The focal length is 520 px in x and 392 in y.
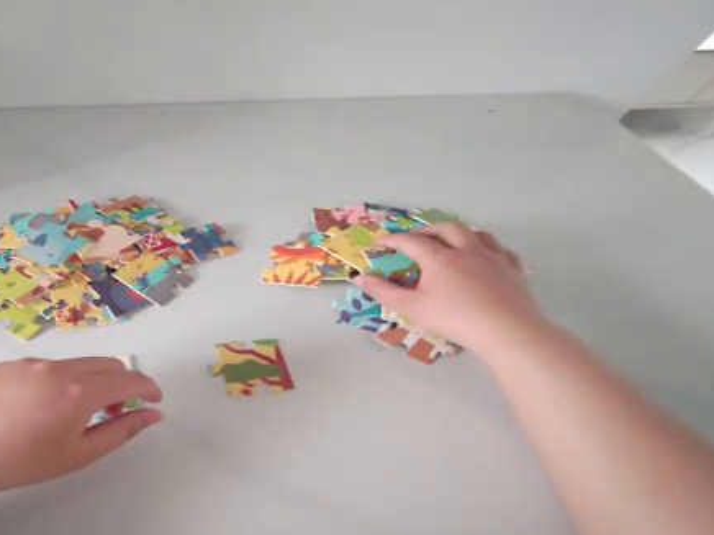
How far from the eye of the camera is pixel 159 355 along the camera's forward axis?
388mm

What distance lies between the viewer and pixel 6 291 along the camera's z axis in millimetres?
361

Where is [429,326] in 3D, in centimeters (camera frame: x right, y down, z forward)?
(5.1, 6.2, 44.3)

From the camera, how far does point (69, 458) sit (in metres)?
0.248

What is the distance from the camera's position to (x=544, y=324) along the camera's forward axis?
426 millimetres

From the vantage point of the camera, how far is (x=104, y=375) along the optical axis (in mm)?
269

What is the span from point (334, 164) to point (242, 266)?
233 millimetres

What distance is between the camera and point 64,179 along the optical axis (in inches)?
19.55

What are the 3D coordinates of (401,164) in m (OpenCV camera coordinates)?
(0.044, -0.159, 0.671)

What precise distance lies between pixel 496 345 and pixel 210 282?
9.10 inches

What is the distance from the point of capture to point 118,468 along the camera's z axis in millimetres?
305

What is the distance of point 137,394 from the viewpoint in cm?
29.2

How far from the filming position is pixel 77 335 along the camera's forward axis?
14.85 inches

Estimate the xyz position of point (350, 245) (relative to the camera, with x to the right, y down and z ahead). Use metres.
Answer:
(-0.009, -0.028, 0.516)

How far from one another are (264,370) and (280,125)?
441mm
